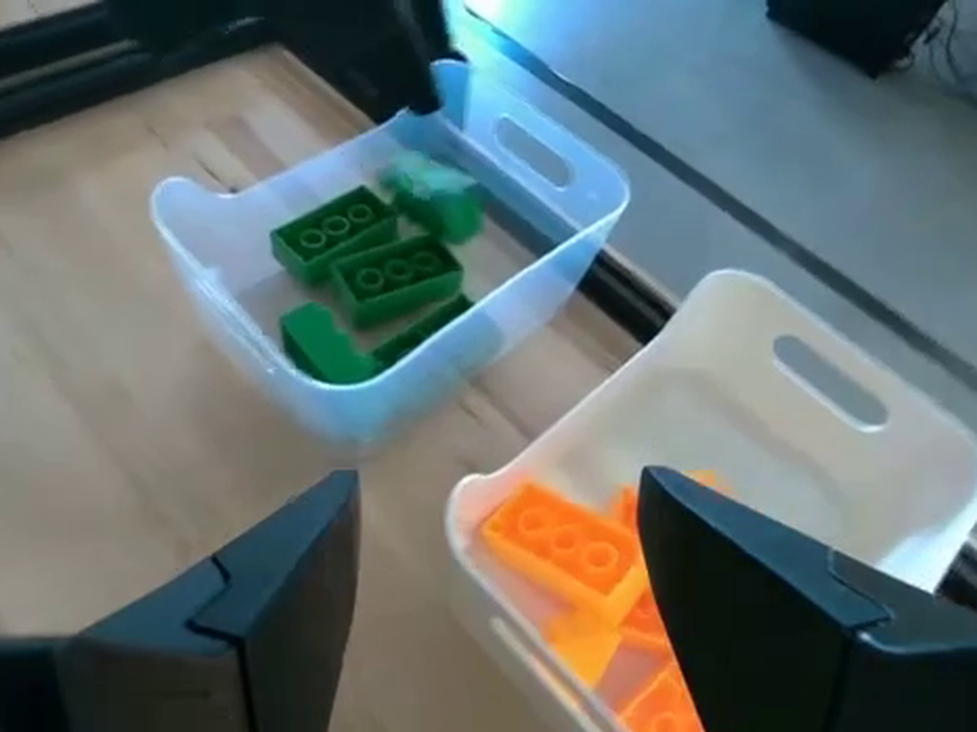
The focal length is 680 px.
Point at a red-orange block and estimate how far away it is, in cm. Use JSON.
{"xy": [552, 537], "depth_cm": 28.1}
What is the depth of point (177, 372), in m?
0.34
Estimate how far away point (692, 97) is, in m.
2.01
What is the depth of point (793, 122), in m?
2.00
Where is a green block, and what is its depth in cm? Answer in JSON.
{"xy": [349, 227], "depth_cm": 37.2}
